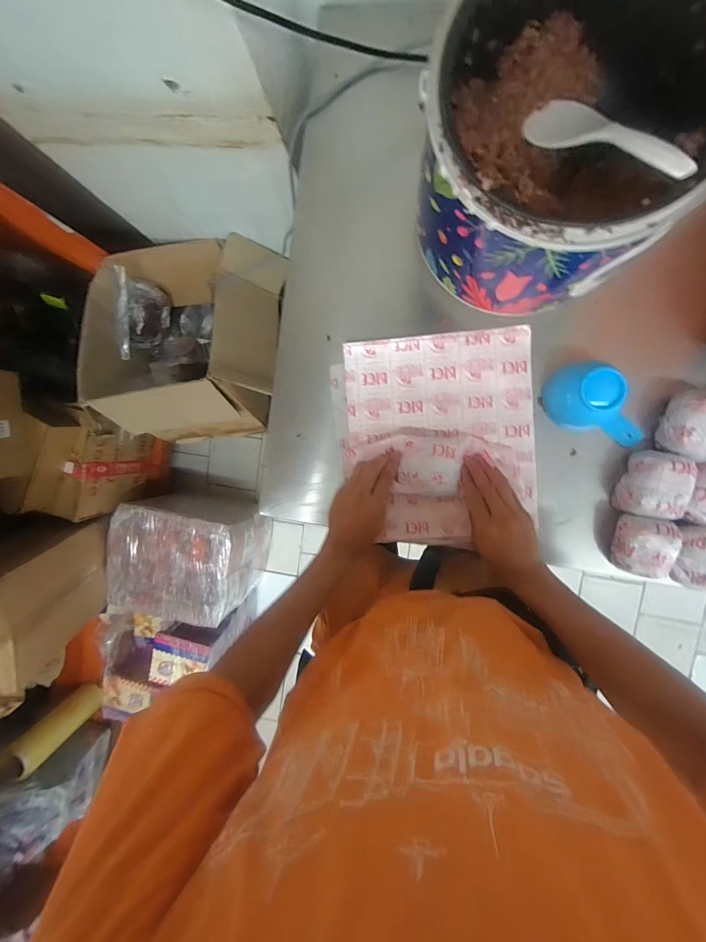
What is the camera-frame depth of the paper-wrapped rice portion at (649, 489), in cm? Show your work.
Opposite edges: (616, 483), (690, 502)
Actual size across the line of sight ≈ 9.5 cm
Size in pixels = √((690 − 616)² + (502 − 483)²) = 76 px
Focal length ≈ 380 px
Depth = focal length × actual size ÷ size in pixels = 380 × 9.5 ÷ 76 = 47.5 cm
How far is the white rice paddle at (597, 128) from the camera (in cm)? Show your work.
Opposite edges: (523, 124), (696, 164)
Actual size across the line of sight ≈ 16.2 cm
Size in pixels = √((696 − 523)² + (164 − 124)²) = 178 px
Depth = focal length × actual size ÷ size in pixels = 380 × 16.2 ÷ 178 = 34.6 cm
